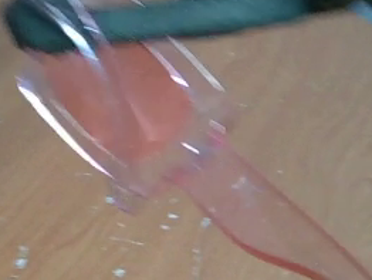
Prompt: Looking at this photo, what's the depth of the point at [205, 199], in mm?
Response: 398 millimetres

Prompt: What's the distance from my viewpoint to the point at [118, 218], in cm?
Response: 35.7 centimetres

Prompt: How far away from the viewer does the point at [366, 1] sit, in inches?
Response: 5.9 inches

